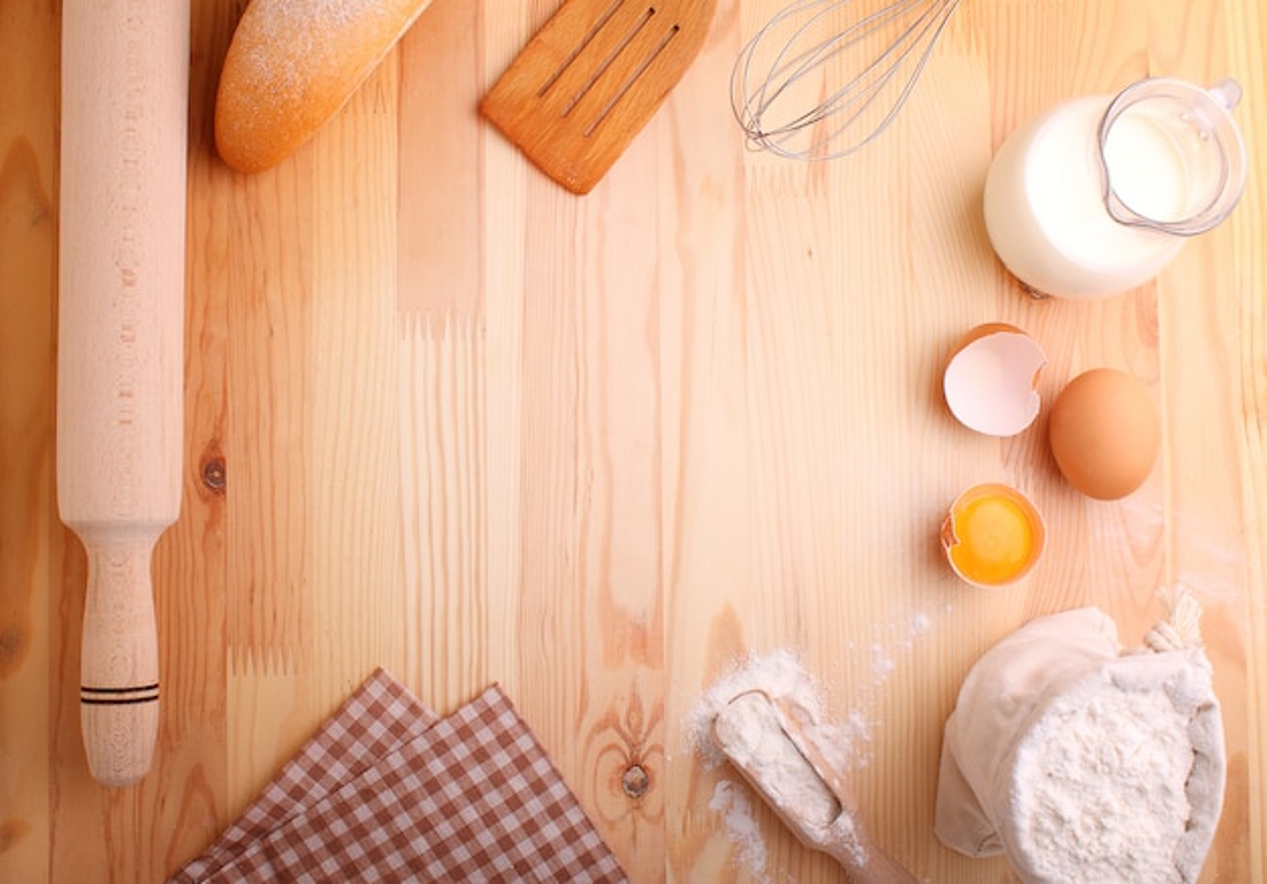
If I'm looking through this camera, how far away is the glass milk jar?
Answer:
0.820 meters from the camera.
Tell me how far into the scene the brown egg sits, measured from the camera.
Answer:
Its depth is about 0.813 meters.
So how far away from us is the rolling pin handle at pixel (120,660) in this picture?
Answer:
Roughly 0.785 meters from the viewpoint.
